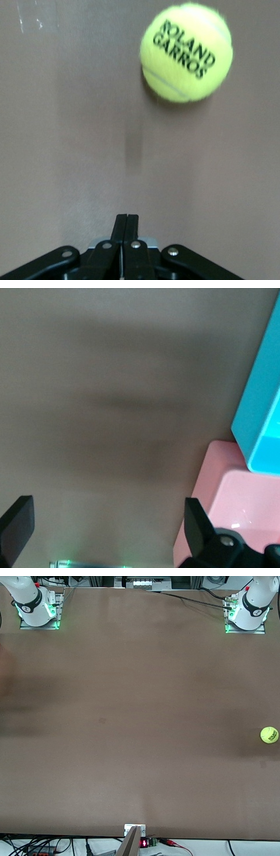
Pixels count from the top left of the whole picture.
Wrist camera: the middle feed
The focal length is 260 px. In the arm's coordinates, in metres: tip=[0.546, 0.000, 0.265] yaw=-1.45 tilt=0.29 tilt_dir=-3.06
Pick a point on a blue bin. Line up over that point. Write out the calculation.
Blue bin: at (273, 382)
Where the gripper would land: (122, 381)
Offset right in the image ≈ 0.197 m
Offset up in the image ≈ 0.021 m
Image right, in the arm's axes = (cos(yaw), sin(yaw)) = (cos(-1.45), sin(-1.45)) = (0.121, -0.993)
Image up, in the arm's axes = (-sin(yaw), cos(yaw)) = (0.993, 0.121)
Move = offset right × image right + offset up × image up = 0.197 × (0.121, -0.993) + 0.021 × (0.993, 0.121) = (0.045, -0.193) m
Goal = tip + move = (0.546, 0.000) + (0.045, -0.193) = (0.591, -0.193) m
Distance to move = √(0.045² + (-0.193)²) = 0.198 m
Lined up before moving (within 0.02 m)? 0.198 ≥ 0.02, so no
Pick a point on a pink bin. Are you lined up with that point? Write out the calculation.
Pink bin: at (227, 495)
Where the gripper would land: (122, 381)
Offset right in the image ≈ 0.203 m
Offset up in the image ≈ -0.233 m
Image right, in the arm's axes = (cos(yaw), sin(yaw)) = (cos(-1.45), sin(-1.45)) = (0.121, -0.993)
Image up, in the arm's axes = (-sin(yaw), cos(yaw)) = (0.993, 0.121)
Move = offset right × image right + offset up × image up = 0.203 × (0.121, -0.993) + (-0.233) × (0.993, 0.121) = (-0.207, -0.230) m
Goal = tip + move = (0.546, 0.000) + (-0.207, -0.230) = (0.339, -0.230) m
Distance to move = √((-0.207)² + (-0.230)²) = 0.309 m
Lined up (within 0.02 m)? 0.309 ≥ 0.02, so no
